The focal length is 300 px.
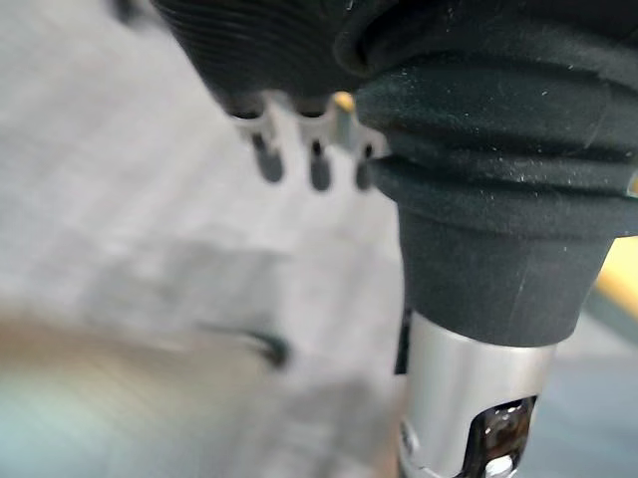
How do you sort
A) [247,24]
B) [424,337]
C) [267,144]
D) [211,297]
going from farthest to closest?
[211,297] > [267,144] > [424,337] > [247,24]

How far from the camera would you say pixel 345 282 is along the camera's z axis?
61.6 centimetres

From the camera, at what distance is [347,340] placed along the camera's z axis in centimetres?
58.6

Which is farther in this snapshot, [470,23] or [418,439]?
[418,439]

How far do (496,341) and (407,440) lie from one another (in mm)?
73

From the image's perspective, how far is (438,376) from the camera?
10.7 cm

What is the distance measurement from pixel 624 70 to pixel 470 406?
10.2 cm

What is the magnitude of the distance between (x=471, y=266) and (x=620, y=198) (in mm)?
31

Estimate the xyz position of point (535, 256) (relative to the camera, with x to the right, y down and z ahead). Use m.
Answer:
(0.045, 0.002, 0.066)

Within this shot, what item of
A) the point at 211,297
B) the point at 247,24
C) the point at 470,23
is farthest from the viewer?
the point at 211,297

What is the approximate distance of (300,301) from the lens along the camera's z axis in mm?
570

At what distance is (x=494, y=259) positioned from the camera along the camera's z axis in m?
0.07

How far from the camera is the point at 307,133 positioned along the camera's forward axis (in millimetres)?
143

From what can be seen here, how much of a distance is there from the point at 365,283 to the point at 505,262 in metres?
0.57

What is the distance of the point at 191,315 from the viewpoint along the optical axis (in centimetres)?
49.5

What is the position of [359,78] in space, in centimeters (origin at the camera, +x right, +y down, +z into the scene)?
(0.9, -4.6, 8.1)

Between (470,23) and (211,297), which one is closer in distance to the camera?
(470,23)

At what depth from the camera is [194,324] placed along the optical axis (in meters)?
0.49

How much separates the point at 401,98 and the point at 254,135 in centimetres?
10.7

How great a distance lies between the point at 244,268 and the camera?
0.55m

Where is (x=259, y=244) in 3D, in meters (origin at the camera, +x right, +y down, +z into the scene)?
(-0.127, -0.009, 0.566)
